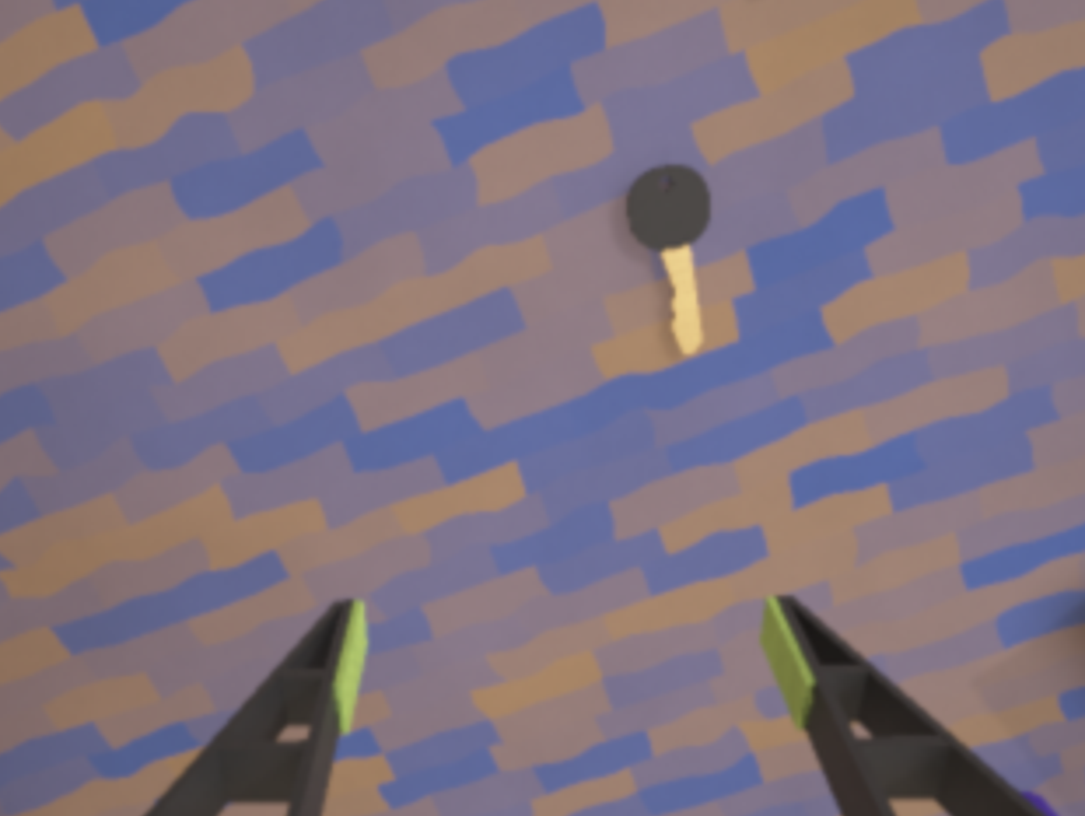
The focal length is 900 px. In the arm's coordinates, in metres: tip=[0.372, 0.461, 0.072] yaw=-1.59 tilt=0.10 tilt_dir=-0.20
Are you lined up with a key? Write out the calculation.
Key: pixel (673, 236)
Going straight down, the gripper lands at: (526, 398)
Gap right in the picture ≈ 0.043 m
Gap up in the picture ≈ 0.050 m
Picture right, in the arm's axes = (cos(yaw), sin(yaw)) = (cos(-1.59), sin(-1.59)) = (-0.019, -1.000)
Picture up, in the arm's axes = (-sin(yaw), cos(yaw)) = (1.000, -0.019)
Move = gap right * picture right + gap up * picture up = 0.043 * (-0.019, -1.000) + 0.050 * (1.000, -0.019) = (0.049, -0.044) m
Goal = tip + move = (0.372, 0.461) + (0.049, -0.044) = (0.421, 0.417) m
Length of the move = sqrt(0.049^2 + (-0.044)^2) = 0.066 m
Lined up (within 0.02 m)? 0.066 >= 0.02, so no
